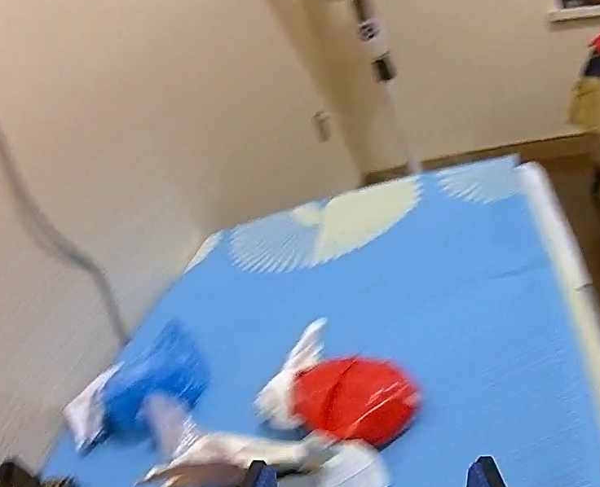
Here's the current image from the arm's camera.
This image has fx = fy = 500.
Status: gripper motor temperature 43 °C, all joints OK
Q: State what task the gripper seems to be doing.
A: picking up or sorting items on a table
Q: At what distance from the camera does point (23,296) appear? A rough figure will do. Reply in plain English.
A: Around 437 millimetres.
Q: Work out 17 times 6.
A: 102
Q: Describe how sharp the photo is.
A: blurry, with motion blur
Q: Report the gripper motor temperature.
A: 43 °C
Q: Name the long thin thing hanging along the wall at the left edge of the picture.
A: a grey cable or cord
